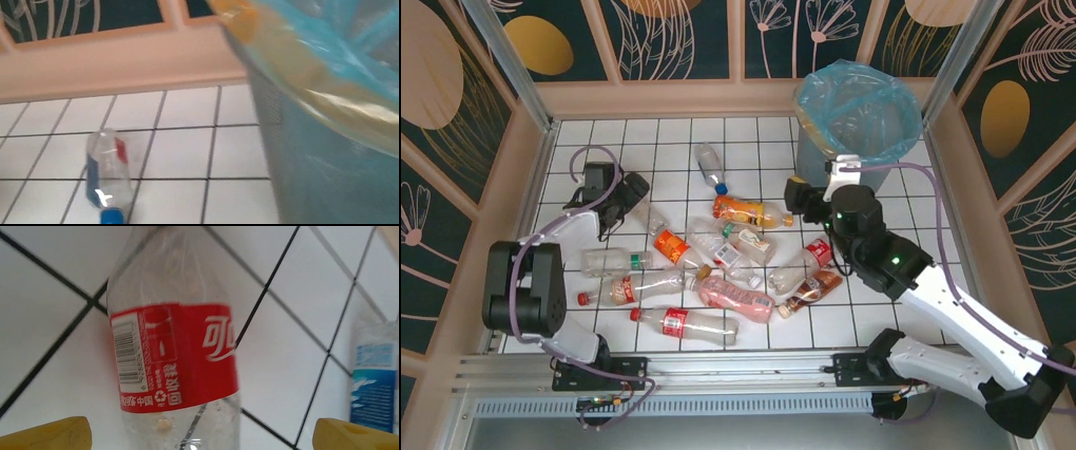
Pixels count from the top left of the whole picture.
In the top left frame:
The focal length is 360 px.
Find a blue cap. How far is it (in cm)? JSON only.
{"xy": [113, 222], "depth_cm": 43.6}
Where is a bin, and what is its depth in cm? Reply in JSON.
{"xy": [354, 88], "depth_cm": 14.5}
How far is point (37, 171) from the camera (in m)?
0.59
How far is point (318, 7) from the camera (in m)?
0.29
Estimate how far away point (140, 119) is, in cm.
61.6
